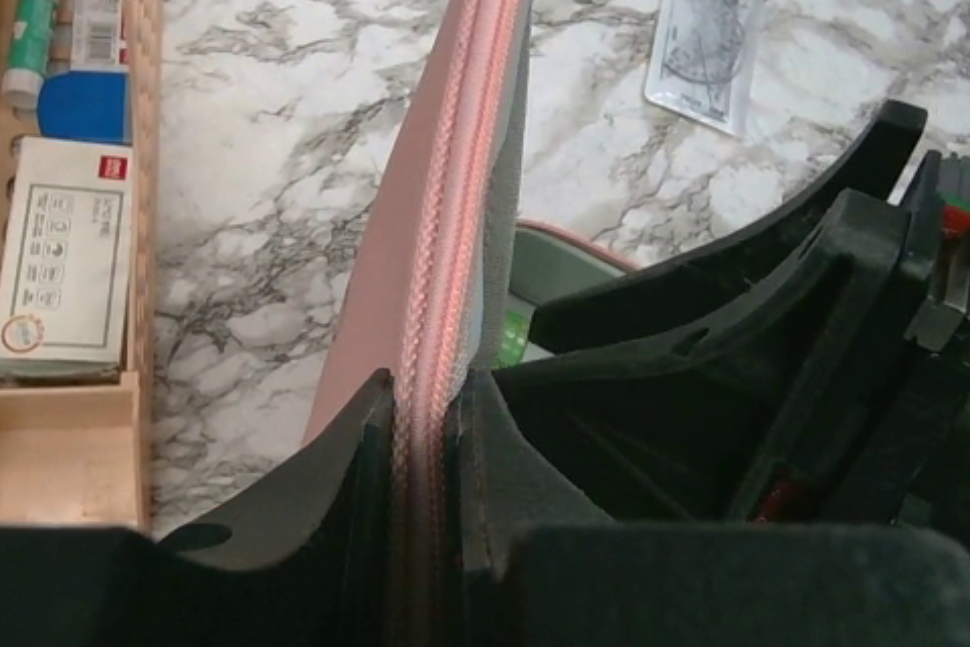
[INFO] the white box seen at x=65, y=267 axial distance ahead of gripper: 16.0 centimeters.
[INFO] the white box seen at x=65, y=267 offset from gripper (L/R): 17.5 centimeters to the left.
